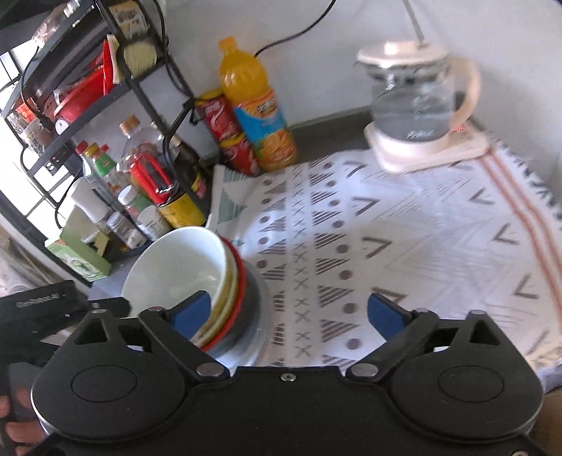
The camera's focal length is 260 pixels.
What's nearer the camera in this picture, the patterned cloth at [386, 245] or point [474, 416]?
The nearer one is point [474, 416].
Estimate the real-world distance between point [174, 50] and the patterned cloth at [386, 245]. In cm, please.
Somewhere around 51cm.
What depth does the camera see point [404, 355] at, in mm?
Point [404, 355] sits about 62mm away.
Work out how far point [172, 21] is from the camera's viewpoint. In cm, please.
That's 33cm.
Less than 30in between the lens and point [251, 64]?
yep
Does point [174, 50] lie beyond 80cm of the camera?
nope
